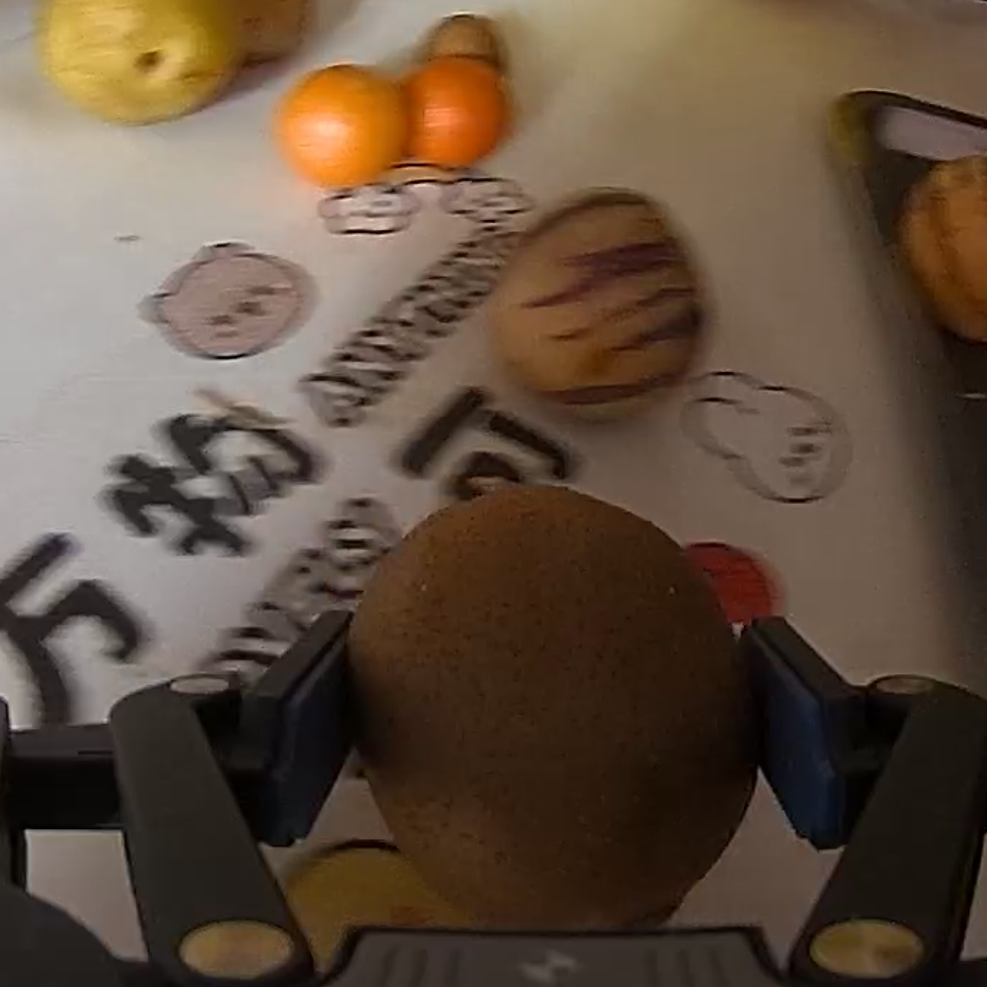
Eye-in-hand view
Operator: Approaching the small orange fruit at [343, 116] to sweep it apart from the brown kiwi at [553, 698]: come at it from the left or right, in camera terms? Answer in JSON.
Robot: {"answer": "right"}
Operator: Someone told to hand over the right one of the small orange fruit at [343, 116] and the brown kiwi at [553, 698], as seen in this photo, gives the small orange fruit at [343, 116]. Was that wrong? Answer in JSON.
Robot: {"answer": "yes"}
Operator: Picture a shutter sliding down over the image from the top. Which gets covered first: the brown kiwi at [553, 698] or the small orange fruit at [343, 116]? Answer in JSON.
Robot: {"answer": "the small orange fruit"}
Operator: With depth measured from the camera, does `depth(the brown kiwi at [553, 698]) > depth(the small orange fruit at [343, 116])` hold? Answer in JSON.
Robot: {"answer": "no"}
